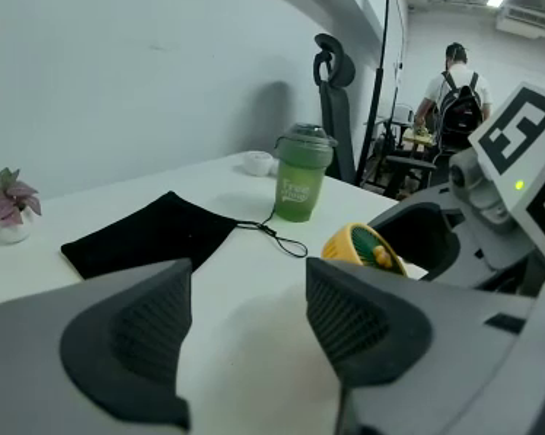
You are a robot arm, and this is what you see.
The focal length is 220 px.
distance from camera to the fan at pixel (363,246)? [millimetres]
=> 187
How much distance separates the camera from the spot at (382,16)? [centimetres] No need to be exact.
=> 119
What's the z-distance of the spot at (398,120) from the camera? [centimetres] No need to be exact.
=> 255
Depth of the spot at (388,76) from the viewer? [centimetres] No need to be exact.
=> 114
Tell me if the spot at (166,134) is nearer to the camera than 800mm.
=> Yes.
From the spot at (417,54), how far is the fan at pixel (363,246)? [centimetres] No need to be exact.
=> 503
